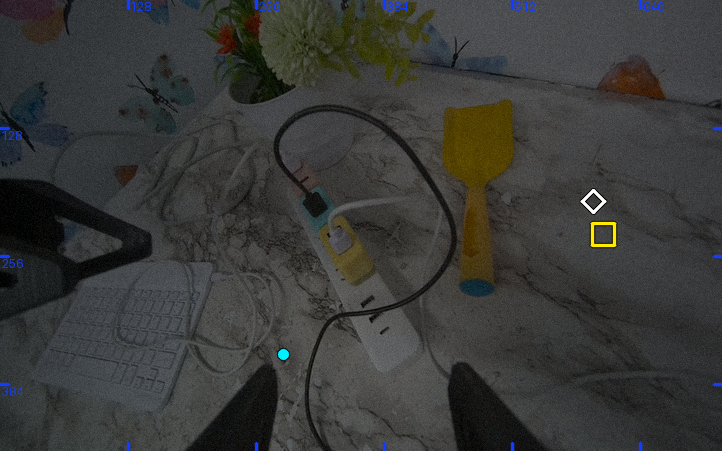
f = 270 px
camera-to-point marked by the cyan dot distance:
25.4 centimeters
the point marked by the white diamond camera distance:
23.7 centimeters
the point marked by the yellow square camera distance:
22.3 centimeters
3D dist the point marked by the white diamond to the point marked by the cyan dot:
30.9 centimeters
